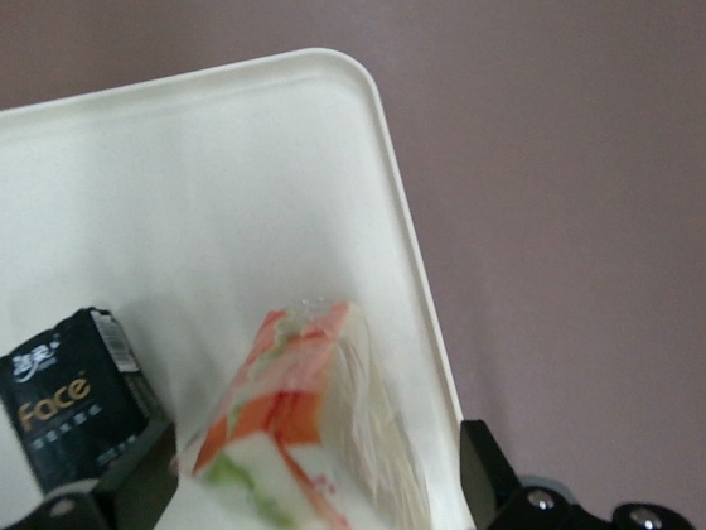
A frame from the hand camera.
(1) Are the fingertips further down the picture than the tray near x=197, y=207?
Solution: Yes.
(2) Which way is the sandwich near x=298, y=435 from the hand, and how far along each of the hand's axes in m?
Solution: Looks like 0.008 m to the left, 0.003 m down and 0.000 m back.
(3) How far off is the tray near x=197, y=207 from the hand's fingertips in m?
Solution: Around 0.156 m to the tray near x=197, y=207.
